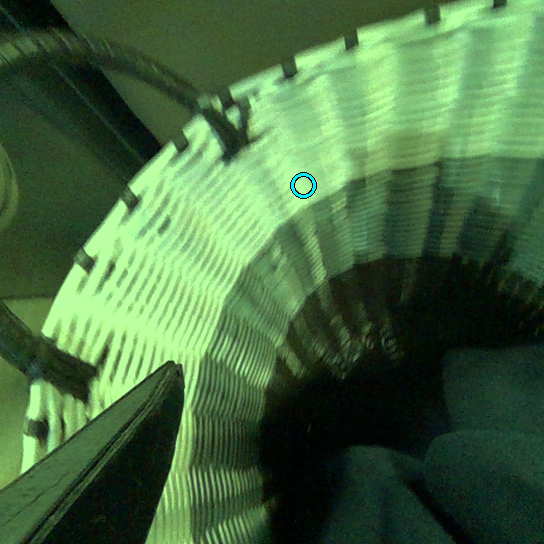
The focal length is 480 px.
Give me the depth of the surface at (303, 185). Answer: 12.8 inches.
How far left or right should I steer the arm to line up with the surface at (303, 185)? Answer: 1.0 inches left.
